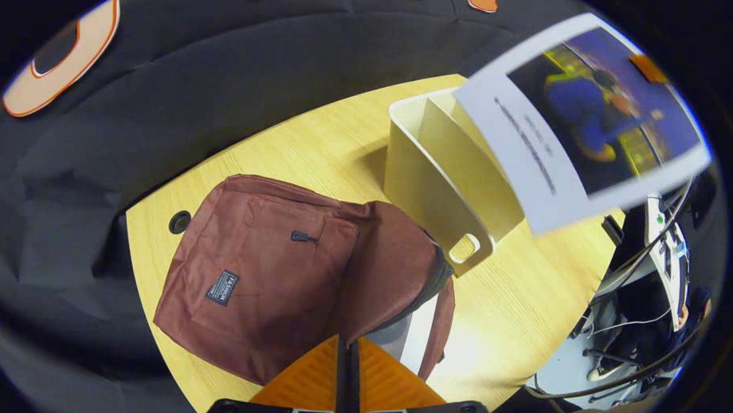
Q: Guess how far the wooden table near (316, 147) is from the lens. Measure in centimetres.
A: That's 49.3 cm.
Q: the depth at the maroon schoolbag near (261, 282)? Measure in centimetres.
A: Depth: 28.9 cm.
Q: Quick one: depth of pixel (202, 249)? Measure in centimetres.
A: 28.6 cm.
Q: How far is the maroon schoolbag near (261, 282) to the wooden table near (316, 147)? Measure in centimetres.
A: roughly 32.0 cm
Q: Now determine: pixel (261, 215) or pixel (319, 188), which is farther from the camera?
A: My answer is pixel (319, 188).
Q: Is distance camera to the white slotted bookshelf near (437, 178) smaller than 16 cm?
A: No
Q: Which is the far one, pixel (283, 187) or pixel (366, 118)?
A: Pixel (366, 118) is more distant.
